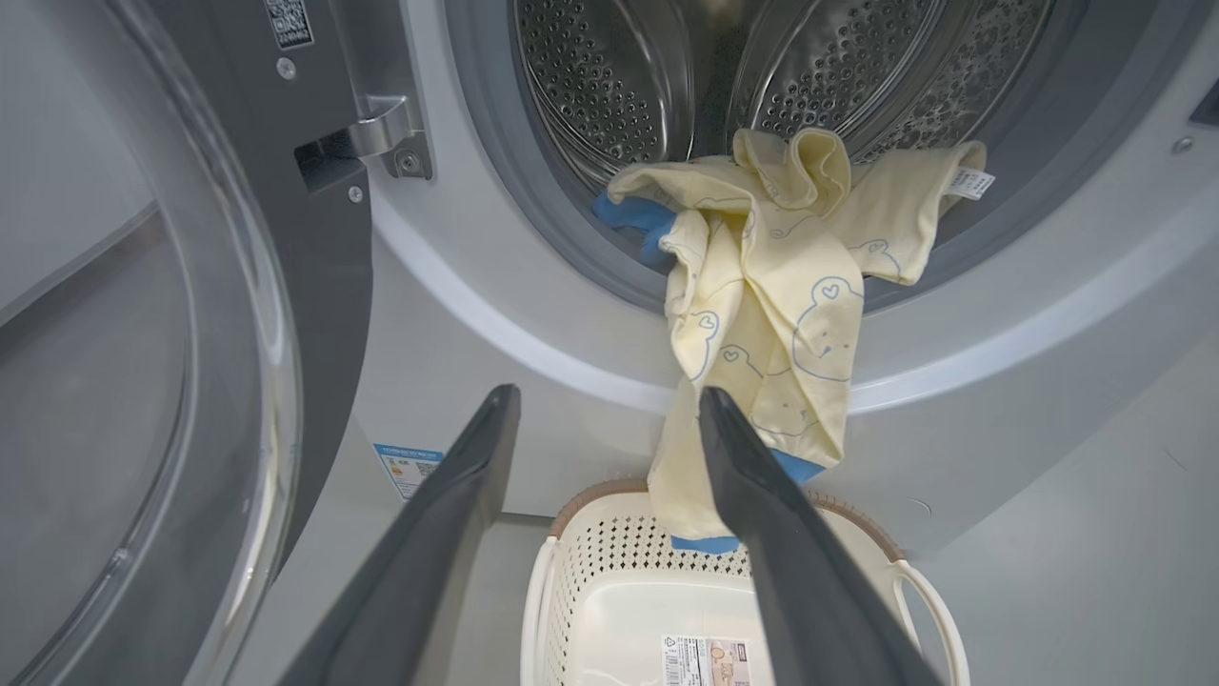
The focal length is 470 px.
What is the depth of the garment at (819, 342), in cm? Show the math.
Actual size ≈ 23.8 cm
Endpoints: (791, 141), (837, 462)
Size in pixels = √((837 − 791)² + (462 − 141)²) = 324 px
Depth = focal length × actual size ÷ size in pixels = 470 × 23.8 ÷ 324 = 34.5 cm
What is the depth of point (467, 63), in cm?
21.8
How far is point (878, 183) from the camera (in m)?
0.308
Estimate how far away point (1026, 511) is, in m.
0.553
